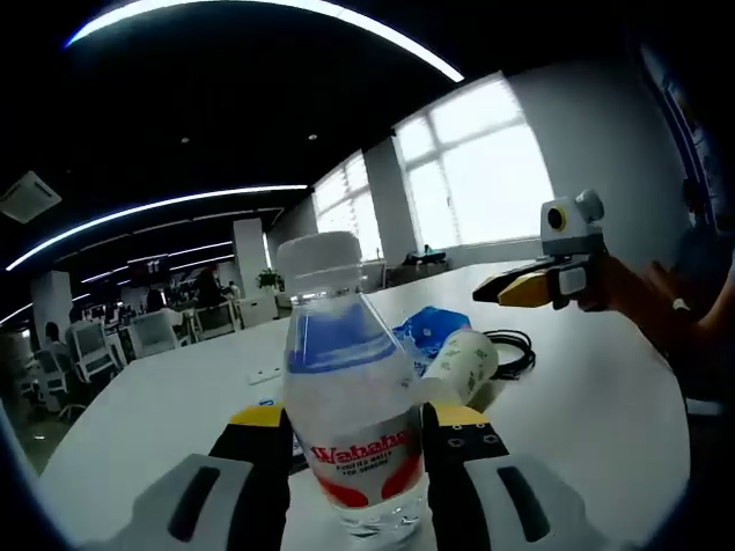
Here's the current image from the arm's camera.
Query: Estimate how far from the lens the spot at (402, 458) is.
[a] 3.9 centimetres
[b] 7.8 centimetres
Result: b
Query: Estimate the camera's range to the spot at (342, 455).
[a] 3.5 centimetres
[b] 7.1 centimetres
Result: b
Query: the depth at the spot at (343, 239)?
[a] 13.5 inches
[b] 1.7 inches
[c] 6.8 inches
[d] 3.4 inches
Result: d
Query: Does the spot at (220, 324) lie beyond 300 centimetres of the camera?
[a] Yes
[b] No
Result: b
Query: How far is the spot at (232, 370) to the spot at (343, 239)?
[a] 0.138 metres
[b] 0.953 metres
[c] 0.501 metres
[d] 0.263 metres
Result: c
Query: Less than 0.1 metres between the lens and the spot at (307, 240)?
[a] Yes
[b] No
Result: a
